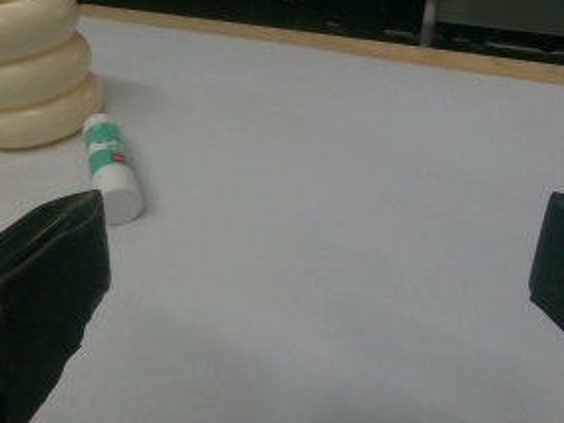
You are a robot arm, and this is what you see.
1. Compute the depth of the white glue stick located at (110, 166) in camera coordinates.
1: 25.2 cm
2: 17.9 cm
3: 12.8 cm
1: 25.2 cm
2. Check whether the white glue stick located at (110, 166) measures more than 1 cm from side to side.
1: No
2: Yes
2: Yes
